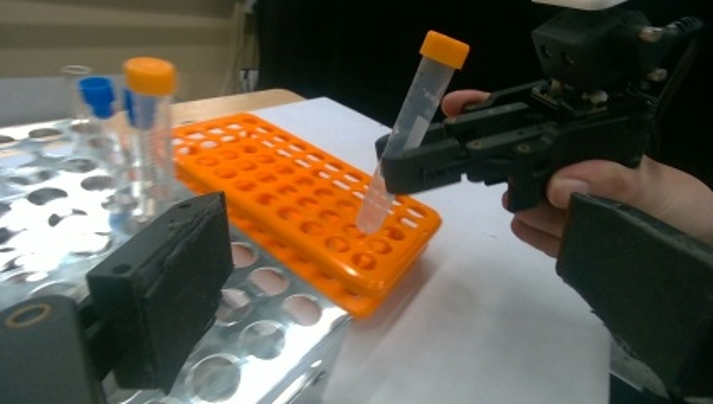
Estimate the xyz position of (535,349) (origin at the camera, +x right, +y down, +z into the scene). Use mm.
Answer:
(139, 114, 281)

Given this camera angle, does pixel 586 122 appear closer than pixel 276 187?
Yes

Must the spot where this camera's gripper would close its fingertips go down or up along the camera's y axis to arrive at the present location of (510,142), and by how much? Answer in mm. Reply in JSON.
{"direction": "up", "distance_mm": 31}

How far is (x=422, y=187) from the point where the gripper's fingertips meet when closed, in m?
0.084

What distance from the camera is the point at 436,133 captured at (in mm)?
219

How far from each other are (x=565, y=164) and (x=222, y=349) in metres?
0.177

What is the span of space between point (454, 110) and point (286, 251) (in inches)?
6.06

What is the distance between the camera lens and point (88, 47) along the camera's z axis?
1302 millimetres

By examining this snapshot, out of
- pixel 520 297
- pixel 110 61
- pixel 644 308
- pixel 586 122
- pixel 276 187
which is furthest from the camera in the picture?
pixel 110 61

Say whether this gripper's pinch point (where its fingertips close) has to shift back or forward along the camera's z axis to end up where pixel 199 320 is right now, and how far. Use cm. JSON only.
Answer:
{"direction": "back", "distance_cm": 3.3}

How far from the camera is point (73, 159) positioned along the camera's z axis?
0.220m

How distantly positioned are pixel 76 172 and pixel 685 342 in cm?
26.8

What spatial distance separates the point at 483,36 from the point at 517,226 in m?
0.950

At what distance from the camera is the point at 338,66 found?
4.546 feet

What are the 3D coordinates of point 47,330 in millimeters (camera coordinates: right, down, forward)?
(-45, 19, 53)

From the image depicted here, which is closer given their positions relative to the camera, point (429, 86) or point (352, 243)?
point (429, 86)

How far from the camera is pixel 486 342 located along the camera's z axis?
276 millimetres

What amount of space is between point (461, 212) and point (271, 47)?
1223mm

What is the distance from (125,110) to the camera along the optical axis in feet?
0.633

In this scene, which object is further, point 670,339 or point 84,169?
point 84,169

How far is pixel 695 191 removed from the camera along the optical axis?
200 mm

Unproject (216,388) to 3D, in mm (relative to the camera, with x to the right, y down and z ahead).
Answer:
(-50, 67, 131)

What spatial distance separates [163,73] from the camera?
0.552 feet

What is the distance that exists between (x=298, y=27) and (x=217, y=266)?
57.57 inches

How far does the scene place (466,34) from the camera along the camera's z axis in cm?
105.2

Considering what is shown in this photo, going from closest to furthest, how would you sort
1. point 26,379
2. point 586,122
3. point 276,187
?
point 26,379
point 586,122
point 276,187

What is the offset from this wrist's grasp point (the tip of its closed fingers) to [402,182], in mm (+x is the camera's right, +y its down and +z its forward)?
(14, -12, 78)
